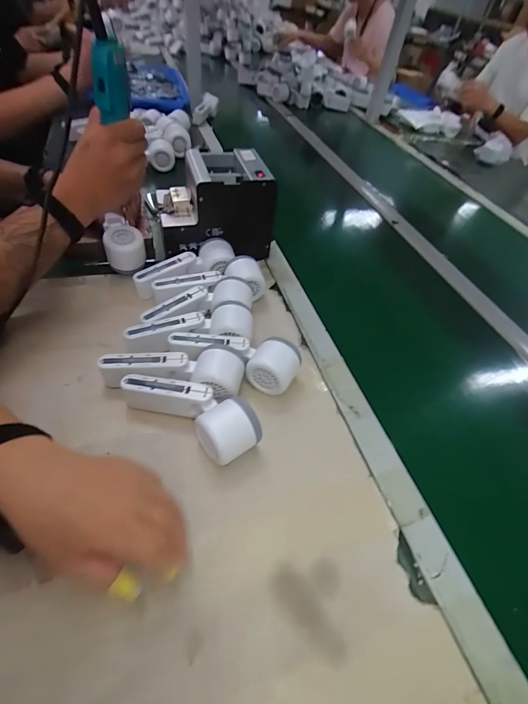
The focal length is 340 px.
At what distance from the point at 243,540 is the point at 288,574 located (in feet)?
0.163

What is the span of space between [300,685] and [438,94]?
1.657 m

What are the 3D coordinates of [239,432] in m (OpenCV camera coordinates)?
(-0.026, 0.086, 0.360)

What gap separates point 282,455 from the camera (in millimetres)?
388

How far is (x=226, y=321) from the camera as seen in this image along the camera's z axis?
46.8 centimetres

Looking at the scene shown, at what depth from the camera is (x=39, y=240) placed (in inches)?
15.59

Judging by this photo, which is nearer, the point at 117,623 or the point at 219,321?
the point at 117,623

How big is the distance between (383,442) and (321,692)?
0.236 metres

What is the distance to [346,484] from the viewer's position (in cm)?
36.8

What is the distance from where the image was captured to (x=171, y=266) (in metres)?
0.515

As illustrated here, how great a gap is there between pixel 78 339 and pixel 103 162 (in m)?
0.225

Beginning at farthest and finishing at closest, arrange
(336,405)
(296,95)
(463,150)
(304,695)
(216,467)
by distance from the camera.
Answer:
(463,150) → (296,95) → (336,405) → (216,467) → (304,695)

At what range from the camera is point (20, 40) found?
94.8 cm

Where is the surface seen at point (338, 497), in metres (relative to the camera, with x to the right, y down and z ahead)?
(0.078, 0.153, 0.356)

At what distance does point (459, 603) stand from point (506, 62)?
173.4cm

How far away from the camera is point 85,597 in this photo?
11.35 inches

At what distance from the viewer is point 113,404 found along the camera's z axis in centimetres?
40.2

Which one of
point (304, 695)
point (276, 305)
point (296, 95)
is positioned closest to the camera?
point (304, 695)

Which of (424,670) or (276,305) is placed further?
(276,305)

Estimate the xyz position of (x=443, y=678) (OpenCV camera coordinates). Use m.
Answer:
(0.146, 0.266, 0.277)

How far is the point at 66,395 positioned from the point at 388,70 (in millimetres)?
1343

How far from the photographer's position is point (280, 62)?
1240 mm

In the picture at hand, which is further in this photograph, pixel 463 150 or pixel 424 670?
pixel 463 150
